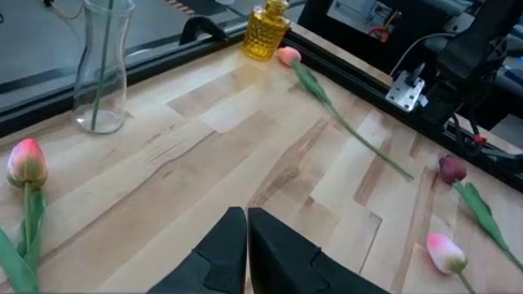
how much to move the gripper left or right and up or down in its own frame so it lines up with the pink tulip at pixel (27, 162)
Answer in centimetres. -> left: 17.3 cm, down: 4.8 cm
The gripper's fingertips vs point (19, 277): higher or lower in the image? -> higher
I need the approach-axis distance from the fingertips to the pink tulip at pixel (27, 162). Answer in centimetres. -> 18.2 cm
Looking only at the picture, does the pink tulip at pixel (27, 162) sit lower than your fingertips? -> no
